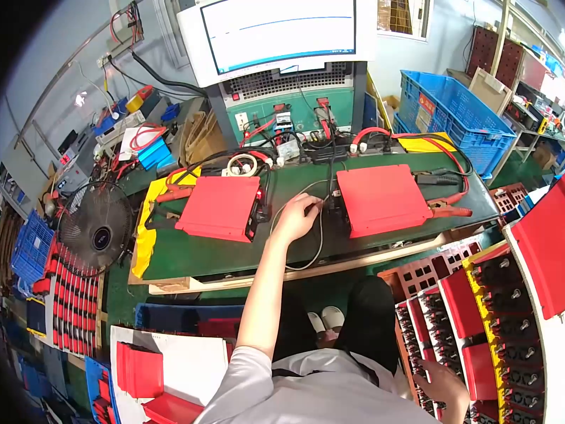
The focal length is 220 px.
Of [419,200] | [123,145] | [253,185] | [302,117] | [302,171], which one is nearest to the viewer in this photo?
[419,200]

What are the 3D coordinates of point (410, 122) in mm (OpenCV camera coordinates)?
(652, -484, 925)

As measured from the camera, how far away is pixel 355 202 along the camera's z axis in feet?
1.528

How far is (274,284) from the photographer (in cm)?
42.9

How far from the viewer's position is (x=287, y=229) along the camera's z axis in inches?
18.28

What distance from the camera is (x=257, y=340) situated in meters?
0.368

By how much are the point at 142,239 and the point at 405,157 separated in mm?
892

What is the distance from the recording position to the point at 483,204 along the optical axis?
453 mm

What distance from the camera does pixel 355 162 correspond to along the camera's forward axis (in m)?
0.617

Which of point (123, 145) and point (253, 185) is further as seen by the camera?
point (123, 145)

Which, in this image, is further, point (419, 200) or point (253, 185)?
point (253, 185)

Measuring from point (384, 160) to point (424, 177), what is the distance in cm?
15.5

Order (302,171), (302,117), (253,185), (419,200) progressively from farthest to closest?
(302,117), (302,171), (253,185), (419,200)

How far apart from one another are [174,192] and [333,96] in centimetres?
64.9

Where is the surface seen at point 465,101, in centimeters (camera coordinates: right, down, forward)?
(97.0, -64.6, 75.8)

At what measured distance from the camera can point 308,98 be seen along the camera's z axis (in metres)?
0.719

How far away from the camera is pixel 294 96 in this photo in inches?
28.02

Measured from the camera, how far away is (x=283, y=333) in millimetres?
671

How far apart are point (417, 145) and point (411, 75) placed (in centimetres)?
54.3

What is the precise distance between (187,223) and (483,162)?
3.919 feet

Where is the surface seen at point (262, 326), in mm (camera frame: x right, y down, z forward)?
(-45, 221, 383)

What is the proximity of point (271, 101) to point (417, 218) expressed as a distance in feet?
2.045
